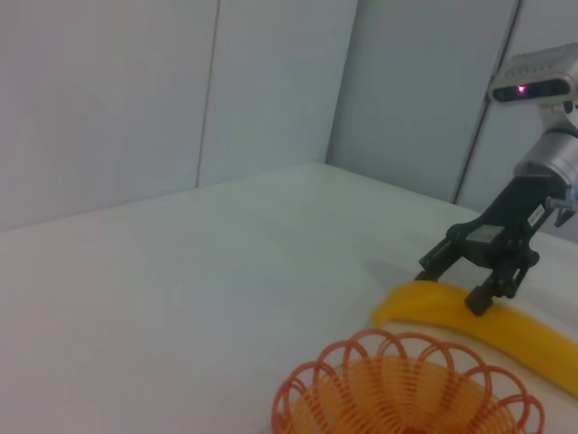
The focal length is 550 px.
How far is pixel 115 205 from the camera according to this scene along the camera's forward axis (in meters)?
0.634

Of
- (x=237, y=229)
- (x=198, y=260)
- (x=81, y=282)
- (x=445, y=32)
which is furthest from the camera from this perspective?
(x=445, y=32)

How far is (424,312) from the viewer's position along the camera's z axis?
0.498 m

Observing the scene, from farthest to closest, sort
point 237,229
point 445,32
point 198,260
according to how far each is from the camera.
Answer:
point 445,32 → point 237,229 → point 198,260

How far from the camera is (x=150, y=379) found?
0.360 m

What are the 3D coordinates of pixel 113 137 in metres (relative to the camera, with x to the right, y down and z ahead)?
(-0.183, -0.088, 0.597)

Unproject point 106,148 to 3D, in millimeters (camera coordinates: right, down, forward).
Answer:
(-190, -76, 595)

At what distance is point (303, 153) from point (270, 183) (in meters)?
0.171

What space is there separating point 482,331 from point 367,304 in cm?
10.3

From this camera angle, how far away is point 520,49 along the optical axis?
88.1 cm

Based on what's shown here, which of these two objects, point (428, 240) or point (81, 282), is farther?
point (428, 240)

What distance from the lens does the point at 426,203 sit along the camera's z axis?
90.6 centimetres

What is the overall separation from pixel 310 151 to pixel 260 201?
291 mm

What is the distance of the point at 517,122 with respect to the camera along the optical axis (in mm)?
905

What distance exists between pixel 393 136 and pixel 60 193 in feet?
2.098

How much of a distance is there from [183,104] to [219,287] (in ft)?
0.920

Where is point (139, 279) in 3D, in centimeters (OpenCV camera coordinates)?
(-12.6, 5.3, 48.3)

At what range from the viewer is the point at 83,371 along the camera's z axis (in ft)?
1.167

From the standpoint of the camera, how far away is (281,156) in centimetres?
92.9

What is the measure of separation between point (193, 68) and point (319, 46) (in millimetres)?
319

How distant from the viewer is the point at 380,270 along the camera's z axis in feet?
1.971

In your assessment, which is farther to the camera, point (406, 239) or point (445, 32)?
point (445, 32)
